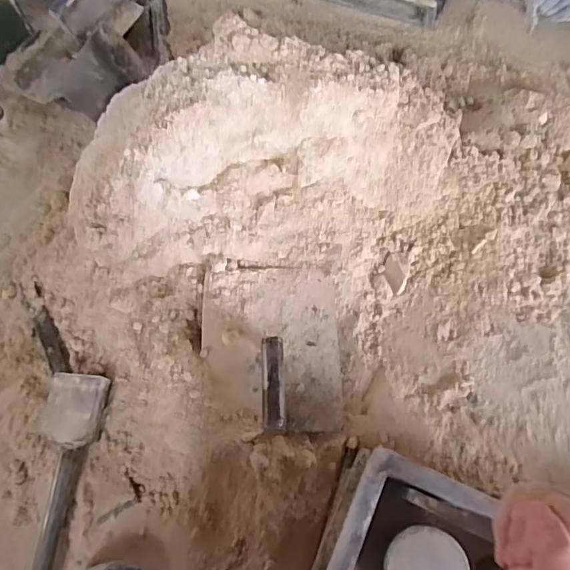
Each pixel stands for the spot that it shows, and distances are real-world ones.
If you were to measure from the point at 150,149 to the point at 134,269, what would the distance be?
5.83 inches

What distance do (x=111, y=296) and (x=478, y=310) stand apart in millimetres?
475

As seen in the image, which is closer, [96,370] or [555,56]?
[96,370]

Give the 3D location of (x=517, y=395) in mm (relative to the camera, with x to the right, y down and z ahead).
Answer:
(289, 137, 627)

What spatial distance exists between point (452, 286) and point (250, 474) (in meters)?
0.363

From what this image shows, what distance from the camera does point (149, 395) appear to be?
58.4 centimetres

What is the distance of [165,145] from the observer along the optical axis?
0.557 metres

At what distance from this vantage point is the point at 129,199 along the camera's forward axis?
589 millimetres

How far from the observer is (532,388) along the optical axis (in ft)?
2.070

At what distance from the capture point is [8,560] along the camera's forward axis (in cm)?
56.5

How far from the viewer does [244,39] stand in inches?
22.43

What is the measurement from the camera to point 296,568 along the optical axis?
55.8 centimetres

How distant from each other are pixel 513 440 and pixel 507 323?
0.492 feet

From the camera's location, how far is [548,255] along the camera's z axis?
2.249 feet

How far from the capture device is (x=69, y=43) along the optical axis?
80.9 cm

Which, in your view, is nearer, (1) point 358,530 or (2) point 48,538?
(1) point 358,530

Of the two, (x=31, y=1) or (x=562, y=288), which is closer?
(x=562, y=288)

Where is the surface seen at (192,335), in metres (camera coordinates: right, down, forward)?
(-0.115, 0.063, 0.627)

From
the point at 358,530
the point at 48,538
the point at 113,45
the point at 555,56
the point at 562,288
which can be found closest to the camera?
the point at 358,530

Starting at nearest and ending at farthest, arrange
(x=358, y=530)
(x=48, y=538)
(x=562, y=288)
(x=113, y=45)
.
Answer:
(x=358, y=530) → (x=48, y=538) → (x=562, y=288) → (x=113, y=45)

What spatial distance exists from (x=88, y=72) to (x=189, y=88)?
0.279 m

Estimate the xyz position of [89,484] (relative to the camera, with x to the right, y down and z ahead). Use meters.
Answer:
(-0.224, 0.229, 0.579)

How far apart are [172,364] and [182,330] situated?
0.058m
